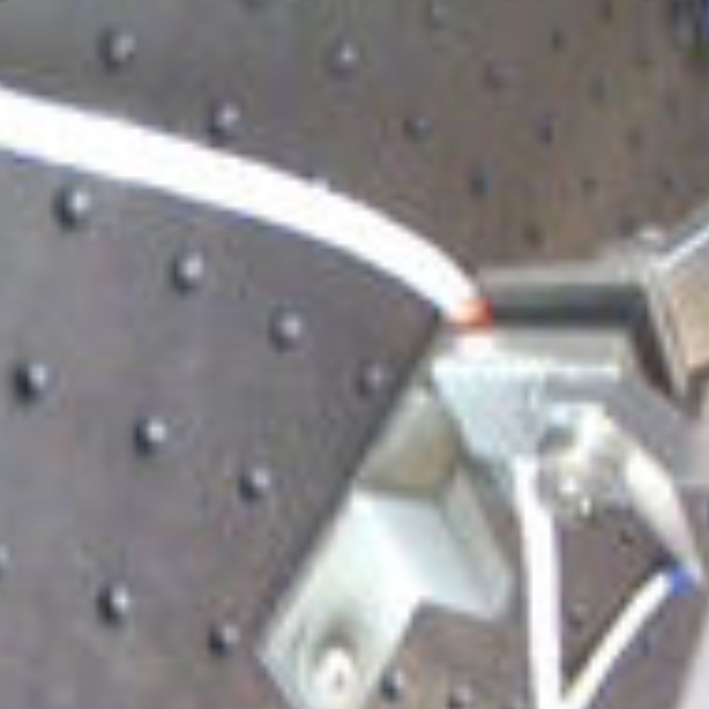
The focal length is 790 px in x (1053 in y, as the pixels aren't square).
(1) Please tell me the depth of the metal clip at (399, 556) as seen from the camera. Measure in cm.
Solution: 18.0 centimetres
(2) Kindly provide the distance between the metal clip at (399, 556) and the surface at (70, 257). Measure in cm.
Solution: 9.0 centimetres
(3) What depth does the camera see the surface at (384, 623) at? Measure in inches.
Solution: 7.1 inches
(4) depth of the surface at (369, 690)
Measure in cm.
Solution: 17.6 centimetres
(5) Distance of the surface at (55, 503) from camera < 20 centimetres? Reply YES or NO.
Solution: YES
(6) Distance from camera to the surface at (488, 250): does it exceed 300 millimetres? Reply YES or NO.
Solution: NO
